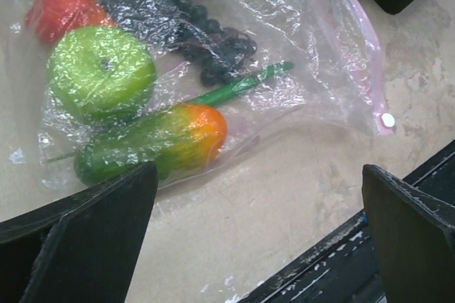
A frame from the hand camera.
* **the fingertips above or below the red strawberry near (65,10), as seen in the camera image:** below
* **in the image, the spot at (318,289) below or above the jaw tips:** below
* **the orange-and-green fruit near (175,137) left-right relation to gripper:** left
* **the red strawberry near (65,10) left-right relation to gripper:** left
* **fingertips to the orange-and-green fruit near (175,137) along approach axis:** 76 millimeters
